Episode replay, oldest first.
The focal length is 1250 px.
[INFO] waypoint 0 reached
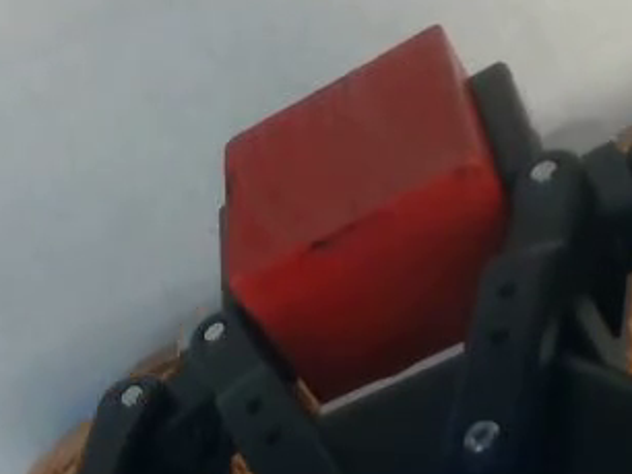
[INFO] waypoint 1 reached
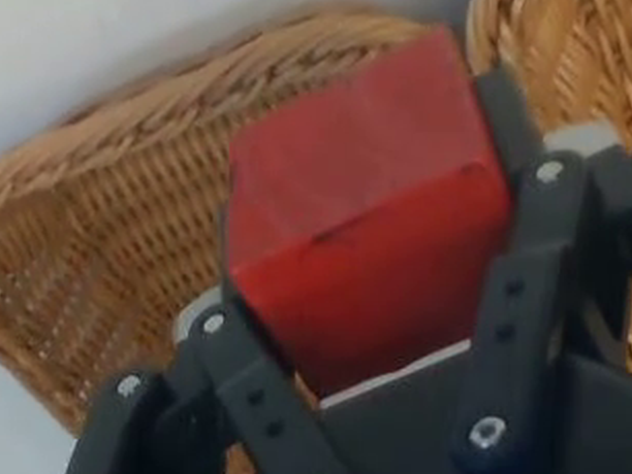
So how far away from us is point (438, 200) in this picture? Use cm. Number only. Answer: 18.0
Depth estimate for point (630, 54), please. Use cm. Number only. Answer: 42.2
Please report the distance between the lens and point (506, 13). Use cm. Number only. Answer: 35.5
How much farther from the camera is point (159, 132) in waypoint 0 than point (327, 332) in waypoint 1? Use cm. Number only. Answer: 25.3
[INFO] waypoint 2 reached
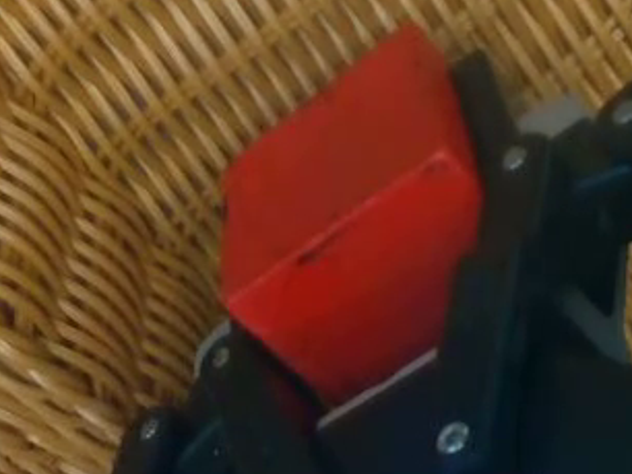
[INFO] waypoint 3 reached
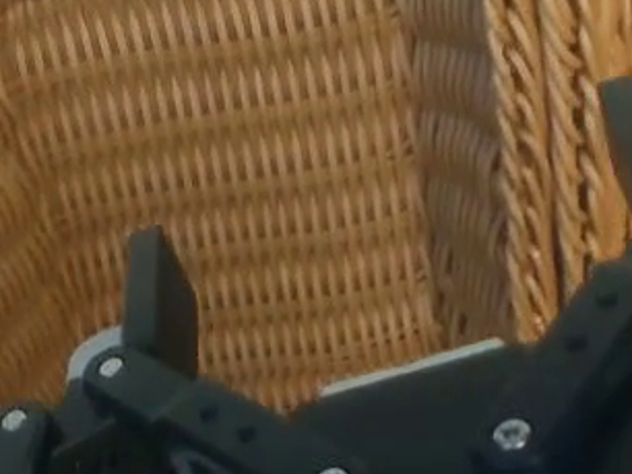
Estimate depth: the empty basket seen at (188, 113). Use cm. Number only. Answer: 41.9
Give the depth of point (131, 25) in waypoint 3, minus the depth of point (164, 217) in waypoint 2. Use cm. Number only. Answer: 10.4
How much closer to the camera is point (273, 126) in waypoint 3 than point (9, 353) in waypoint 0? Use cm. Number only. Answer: 9.0
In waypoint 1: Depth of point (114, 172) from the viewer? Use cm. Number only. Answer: 45.9
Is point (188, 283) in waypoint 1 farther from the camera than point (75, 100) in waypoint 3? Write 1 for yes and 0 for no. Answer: 1
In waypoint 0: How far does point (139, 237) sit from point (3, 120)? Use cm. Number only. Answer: 6.8
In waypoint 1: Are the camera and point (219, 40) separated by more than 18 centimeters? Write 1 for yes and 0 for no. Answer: 1
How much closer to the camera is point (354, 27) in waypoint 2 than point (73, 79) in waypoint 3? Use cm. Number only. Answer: 13.3
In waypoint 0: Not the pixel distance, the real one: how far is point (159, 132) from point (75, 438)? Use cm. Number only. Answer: 11.7
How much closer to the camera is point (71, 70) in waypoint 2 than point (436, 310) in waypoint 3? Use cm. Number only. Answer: 17.7
